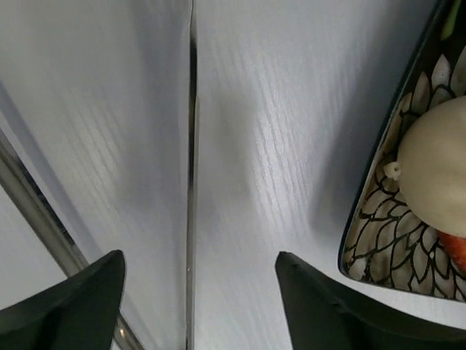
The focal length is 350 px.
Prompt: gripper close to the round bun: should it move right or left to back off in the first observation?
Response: Left.

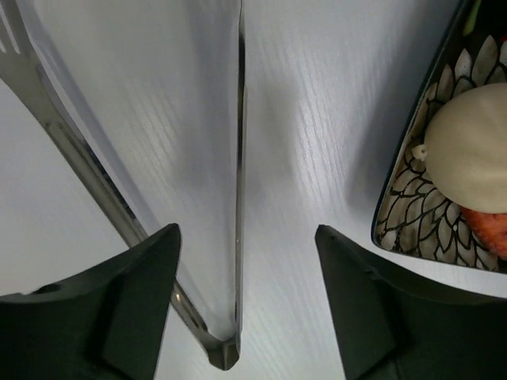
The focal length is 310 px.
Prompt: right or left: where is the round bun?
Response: Right.

